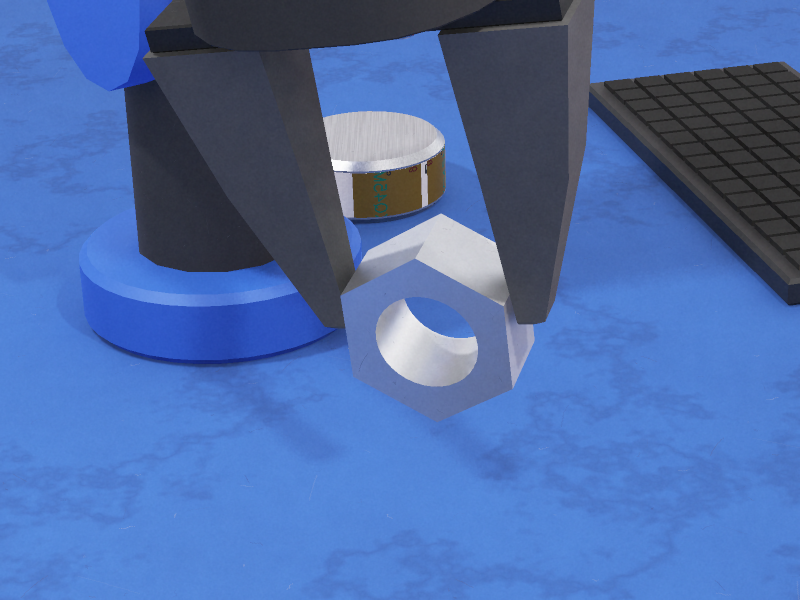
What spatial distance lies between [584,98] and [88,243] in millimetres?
576

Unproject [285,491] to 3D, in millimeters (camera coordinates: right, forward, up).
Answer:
(-46, 831, -78)

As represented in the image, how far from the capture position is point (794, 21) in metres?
1.37

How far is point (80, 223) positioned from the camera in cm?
109.4

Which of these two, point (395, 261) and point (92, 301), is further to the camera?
point (92, 301)

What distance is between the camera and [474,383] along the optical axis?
467mm

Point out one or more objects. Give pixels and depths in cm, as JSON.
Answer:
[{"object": "can", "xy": [385, 164], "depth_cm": 106.7}]

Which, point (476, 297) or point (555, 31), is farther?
point (476, 297)

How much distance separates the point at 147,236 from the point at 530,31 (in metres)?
0.56

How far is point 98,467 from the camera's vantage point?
854mm

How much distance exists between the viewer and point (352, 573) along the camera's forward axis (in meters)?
0.77

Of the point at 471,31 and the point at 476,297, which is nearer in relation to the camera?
the point at 471,31

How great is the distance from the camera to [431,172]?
108.4cm

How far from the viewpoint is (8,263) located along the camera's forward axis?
1.05 meters

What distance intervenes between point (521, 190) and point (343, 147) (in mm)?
653

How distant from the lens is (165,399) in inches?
35.71

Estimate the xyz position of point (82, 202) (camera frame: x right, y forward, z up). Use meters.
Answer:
(-0.174, 1.121, 0.053)

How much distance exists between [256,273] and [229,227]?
2.5 cm
